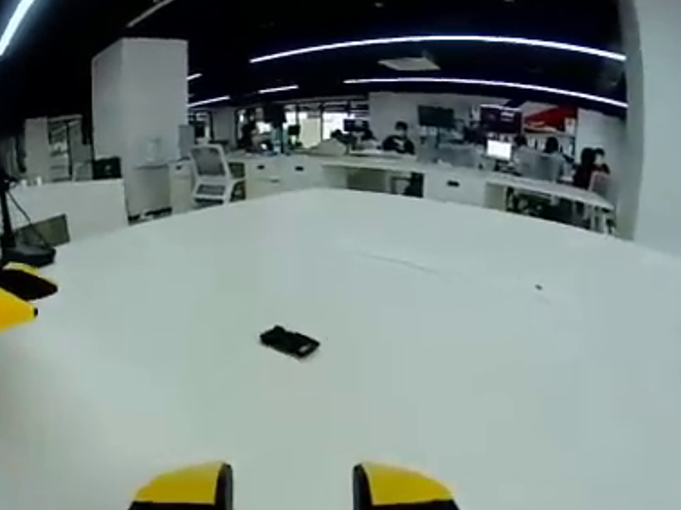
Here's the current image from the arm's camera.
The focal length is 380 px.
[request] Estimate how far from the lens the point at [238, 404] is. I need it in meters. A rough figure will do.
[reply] 0.20 m
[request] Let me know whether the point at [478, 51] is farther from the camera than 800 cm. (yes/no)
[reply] no
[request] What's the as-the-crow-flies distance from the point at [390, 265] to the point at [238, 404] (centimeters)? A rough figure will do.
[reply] 29 cm
